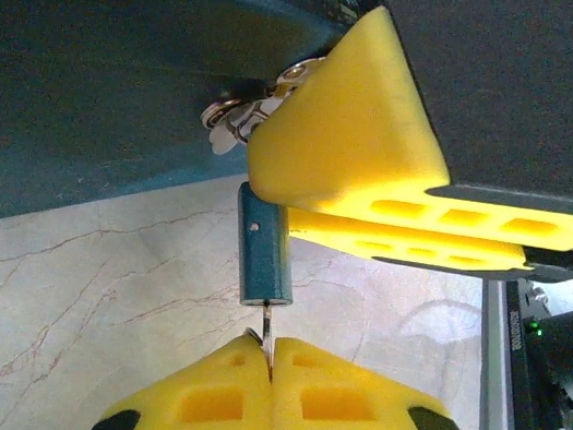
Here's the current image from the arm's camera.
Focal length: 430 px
the marbled table near (x=58, y=310) depth value: 93 millimeters.
camera-to-thin key near (x=266, y=324) distance: 92 millimeters.
estimated 3D distance, the padlock near (x=265, y=249) to the thin key near (x=266, y=324): 16 millimeters.
depth reading for the padlock near (x=265, y=249): 89 millimeters.
pixel (x=413, y=366) farther than pixel (x=59, y=175) by: 115 millimeters.
pixel (x=308, y=261) z-depth: 173 millimeters.
